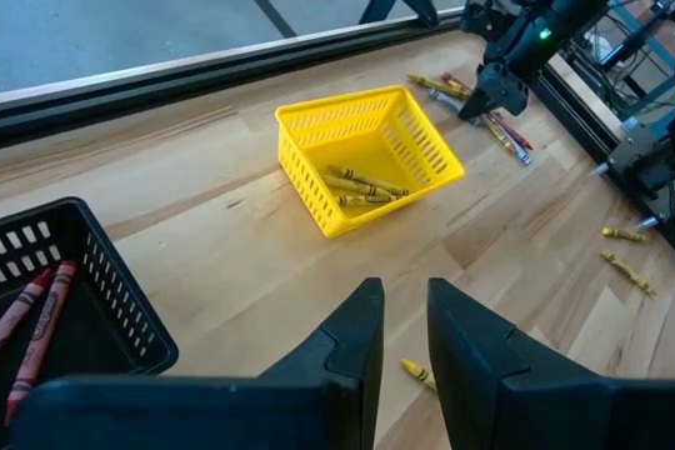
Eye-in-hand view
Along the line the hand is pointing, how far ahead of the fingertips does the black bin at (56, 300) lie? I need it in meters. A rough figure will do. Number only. 0.11
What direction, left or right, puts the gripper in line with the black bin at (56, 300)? left
